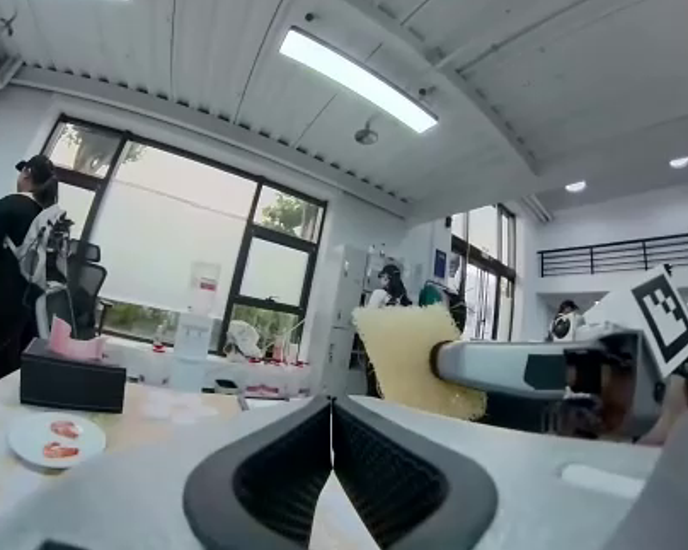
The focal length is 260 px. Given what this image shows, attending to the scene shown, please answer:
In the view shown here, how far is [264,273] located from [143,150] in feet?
7.270

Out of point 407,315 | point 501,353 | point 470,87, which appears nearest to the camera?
point 501,353

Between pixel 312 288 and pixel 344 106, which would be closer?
pixel 344 106

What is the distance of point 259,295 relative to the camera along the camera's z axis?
123.33 inches

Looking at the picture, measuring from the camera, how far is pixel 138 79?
1867 mm

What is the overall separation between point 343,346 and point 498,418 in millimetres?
2822

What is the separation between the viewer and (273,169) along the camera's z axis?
304.3 centimetres

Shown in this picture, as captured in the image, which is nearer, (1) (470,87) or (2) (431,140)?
(1) (470,87)

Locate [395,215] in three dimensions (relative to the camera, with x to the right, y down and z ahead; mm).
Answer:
(824, -941, 3974)

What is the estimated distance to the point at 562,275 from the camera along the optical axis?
5.172m

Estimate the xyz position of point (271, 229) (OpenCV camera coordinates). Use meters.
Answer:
(-0.948, -0.607, 3.266)

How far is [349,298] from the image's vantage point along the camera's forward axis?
9.703 feet

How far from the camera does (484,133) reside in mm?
2237

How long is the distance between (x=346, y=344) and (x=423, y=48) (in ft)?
9.367

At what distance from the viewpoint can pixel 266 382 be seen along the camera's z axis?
2.605 meters

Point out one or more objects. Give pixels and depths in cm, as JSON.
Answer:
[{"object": "sponge", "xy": [407, 355], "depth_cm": 15.8}]

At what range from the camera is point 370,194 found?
11.980 ft

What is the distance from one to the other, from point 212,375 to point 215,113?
2915mm
